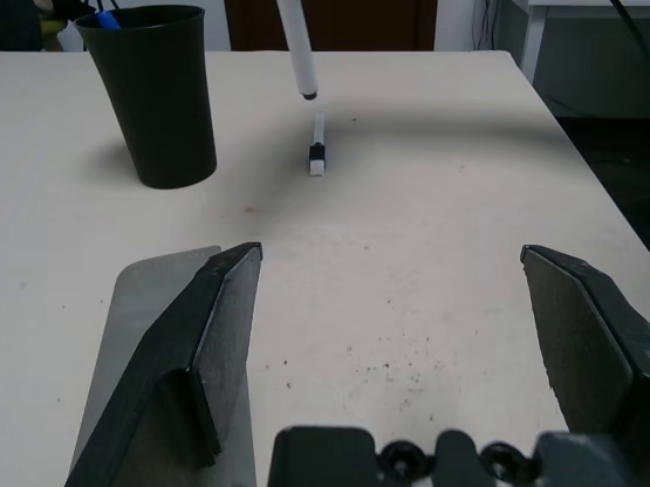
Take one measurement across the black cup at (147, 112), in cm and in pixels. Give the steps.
True span ≈ 13.1 cm
Edges: (139, 7), (154, 188)
Apparent span = √((154 − 139)² + (188 − 7)²) = 182 px
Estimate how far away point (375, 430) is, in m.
0.176
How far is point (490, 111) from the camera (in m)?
0.443
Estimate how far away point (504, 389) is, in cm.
18.9
